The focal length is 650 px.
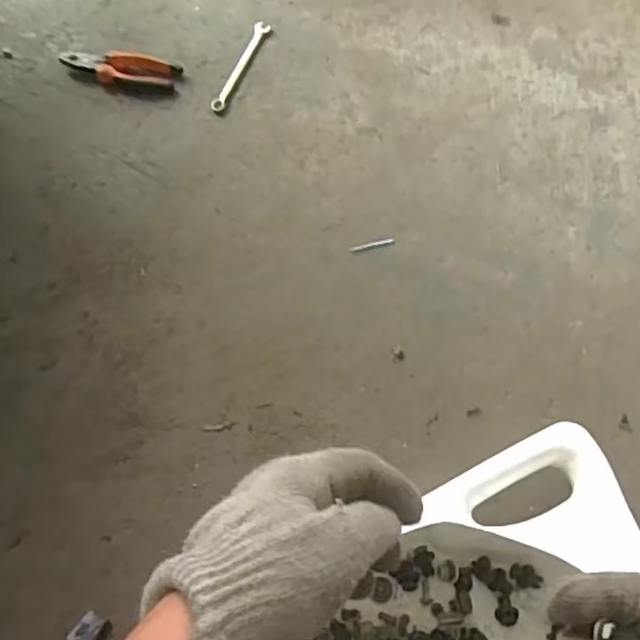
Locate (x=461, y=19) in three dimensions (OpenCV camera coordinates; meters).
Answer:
(0.184, -0.389, 0.843)

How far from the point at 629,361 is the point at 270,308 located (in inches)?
14.02

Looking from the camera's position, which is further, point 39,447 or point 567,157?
point 567,157

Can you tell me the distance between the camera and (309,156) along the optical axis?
76.0 cm

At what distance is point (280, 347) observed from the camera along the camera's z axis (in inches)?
25.74

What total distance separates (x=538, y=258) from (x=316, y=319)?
241mm

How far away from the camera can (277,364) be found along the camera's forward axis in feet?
2.12

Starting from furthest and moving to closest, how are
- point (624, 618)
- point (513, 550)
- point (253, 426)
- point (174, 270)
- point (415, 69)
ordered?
point (415, 69), point (174, 270), point (253, 426), point (513, 550), point (624, 618)

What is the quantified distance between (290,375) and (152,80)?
0.44m

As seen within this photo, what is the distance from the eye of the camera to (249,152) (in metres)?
0.78

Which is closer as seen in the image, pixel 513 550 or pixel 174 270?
pixel 513 550

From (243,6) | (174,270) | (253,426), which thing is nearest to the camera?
(253,426)

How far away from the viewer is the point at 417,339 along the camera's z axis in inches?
25.47

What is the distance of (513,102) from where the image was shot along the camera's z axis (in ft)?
2.54

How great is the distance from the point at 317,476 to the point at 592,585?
5.51 inches

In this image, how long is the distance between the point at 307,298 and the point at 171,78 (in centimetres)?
36.3

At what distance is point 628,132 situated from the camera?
2.428ft

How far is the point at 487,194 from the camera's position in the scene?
0.72 meters

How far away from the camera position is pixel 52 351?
2.224 feet

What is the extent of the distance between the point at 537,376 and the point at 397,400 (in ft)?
0.45

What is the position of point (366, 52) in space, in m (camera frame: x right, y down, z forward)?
(0.059, -0.339, 0.829)

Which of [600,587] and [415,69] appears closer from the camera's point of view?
[600,587]

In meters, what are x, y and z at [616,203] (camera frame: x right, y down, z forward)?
(0.321, -0.126, 0.699)
